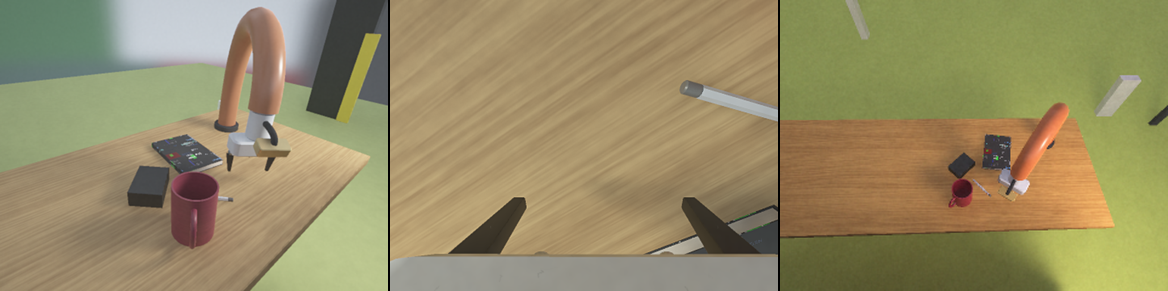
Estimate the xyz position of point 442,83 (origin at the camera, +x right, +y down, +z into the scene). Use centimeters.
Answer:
(-8.6, -3.8, 12.4)

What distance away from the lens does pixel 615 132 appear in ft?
0.424

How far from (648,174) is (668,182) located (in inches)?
0.74

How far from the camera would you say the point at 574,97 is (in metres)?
0.123

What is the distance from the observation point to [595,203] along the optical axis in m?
0.150

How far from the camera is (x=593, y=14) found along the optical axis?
107 millimetres

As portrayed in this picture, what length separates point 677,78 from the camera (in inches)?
4.53

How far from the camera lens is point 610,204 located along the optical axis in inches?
5.90

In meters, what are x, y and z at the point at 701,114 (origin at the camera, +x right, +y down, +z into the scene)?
(0.083, -0.022, 0.122)

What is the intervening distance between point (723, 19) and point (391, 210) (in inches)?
10.58

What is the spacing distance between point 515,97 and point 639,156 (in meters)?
0.095

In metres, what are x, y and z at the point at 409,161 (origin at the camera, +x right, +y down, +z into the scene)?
(-0.122, 0.011, 0.143)

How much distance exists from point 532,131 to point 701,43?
0.123m

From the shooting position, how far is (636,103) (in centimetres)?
12.2

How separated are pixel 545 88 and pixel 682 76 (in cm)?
9.0

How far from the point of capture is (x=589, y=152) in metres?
0.135

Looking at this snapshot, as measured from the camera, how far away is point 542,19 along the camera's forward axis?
109 millimetres
